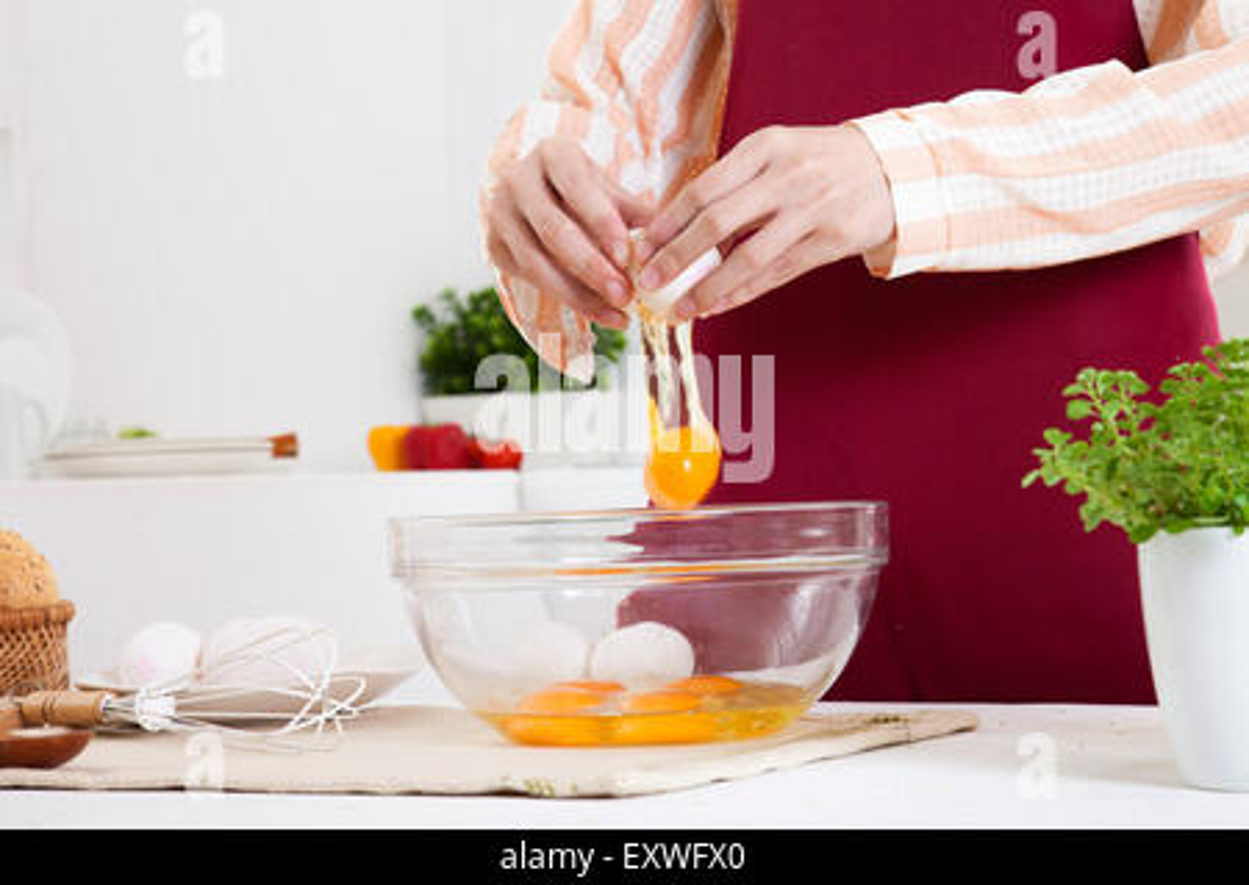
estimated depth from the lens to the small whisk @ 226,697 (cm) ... 119
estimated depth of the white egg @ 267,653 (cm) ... 122
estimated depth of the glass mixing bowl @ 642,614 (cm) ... 111
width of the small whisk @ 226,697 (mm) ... 41
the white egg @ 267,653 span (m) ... 0.06
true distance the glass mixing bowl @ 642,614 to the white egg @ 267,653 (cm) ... 21
